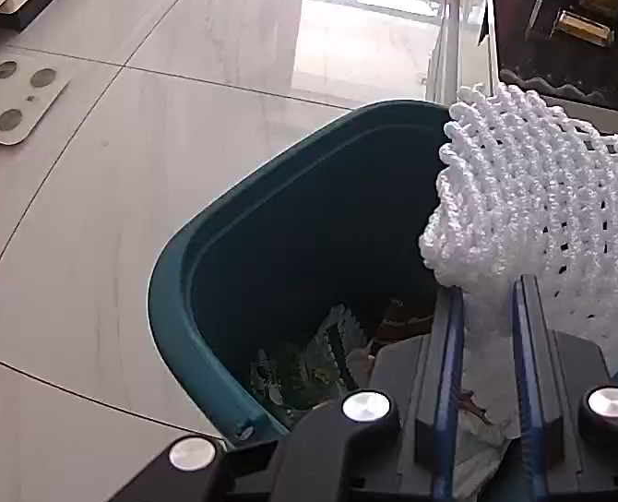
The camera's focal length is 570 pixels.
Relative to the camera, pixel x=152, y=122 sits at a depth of 123 cm.
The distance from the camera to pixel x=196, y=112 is 126 cm.
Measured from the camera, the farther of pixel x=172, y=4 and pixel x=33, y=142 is pixel x=172, y=4.
